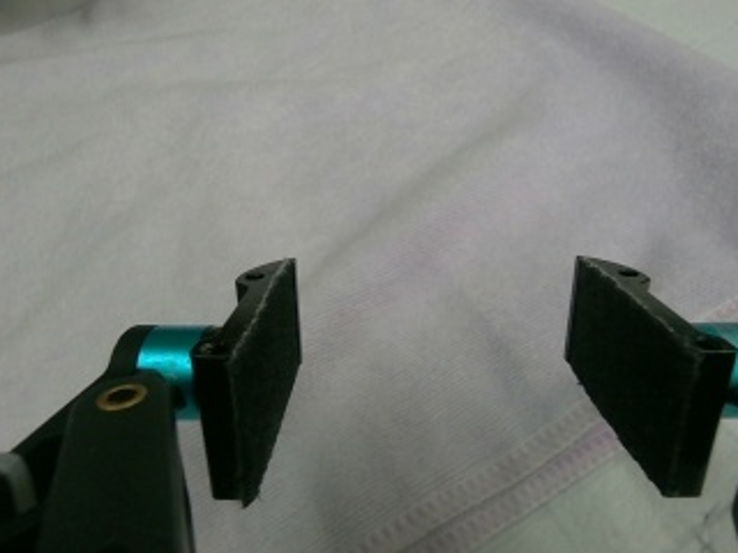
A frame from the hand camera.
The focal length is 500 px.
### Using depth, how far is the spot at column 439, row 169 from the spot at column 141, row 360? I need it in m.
Straight line: 0.128 m.

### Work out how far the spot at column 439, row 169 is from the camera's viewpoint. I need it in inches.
I'd estimate 7.0 in.

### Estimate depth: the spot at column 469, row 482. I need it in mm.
It's 118 mm away.

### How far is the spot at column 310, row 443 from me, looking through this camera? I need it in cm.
The camera is 12.9 cm from the spot at column 310, row 443.

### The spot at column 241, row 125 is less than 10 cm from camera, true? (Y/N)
N

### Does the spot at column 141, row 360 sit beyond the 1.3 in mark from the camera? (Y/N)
Y

